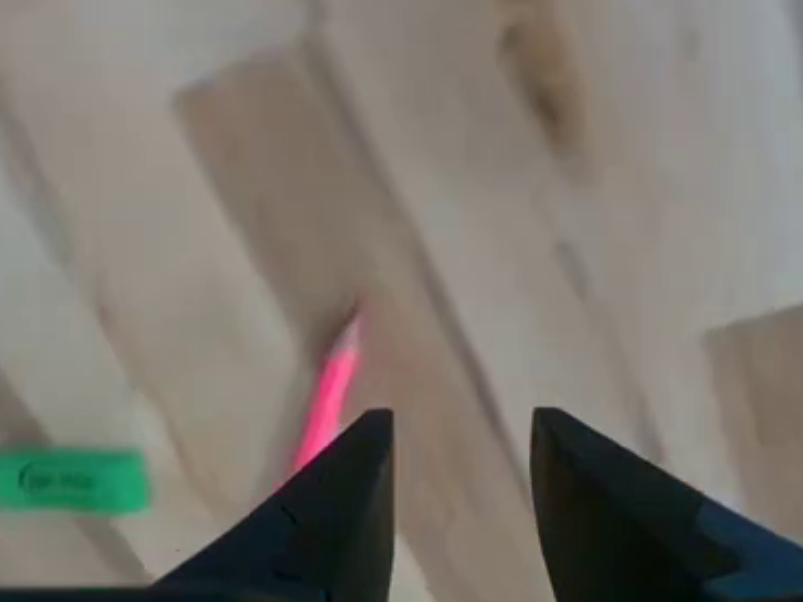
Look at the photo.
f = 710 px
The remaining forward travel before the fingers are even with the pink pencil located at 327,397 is 8.0 centimetres.
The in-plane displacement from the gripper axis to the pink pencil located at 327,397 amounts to 3.2 centimetres to the left and 3.4 centimetres down.
